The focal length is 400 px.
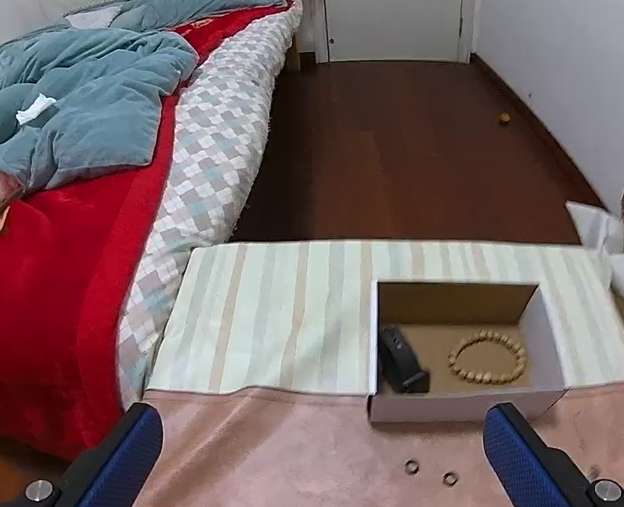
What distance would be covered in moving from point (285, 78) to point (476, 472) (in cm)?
216.3

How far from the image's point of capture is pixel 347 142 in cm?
154.6

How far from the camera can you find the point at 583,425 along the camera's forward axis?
1.044 feet

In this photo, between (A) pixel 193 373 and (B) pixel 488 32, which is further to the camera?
(B) pixel 488 32

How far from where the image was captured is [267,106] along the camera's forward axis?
90.7cm

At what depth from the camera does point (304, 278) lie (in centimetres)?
48.7

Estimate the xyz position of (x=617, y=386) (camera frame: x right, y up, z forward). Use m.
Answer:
(0.349, -0.143, 0.339)

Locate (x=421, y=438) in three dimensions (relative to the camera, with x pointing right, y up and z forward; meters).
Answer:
(0.104, -0.173, 0.339)

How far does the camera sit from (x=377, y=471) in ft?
1.053

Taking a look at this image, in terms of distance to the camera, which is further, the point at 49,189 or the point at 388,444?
the point at 49,189

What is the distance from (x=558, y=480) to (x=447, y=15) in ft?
8.185

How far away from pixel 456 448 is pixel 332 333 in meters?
0.177

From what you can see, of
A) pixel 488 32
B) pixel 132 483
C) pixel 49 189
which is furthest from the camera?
pixel 488 32

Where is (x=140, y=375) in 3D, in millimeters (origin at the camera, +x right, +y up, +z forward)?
(-194, -134, 405)

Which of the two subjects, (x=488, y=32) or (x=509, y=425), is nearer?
(x=509, y=425)

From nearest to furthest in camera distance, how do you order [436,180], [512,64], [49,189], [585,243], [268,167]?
[49,189] → [585,243] → [436,180] → [268,167] → [512,64]

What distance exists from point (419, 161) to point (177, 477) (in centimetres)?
134.0

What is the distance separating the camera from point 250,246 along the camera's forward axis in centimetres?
53.7

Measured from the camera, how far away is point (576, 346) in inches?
15.10

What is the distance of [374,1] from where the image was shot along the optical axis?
75.97 inches

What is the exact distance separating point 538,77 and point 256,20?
1.204 meters

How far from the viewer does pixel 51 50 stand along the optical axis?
31.43 inches

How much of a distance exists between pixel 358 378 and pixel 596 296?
13.31 inches
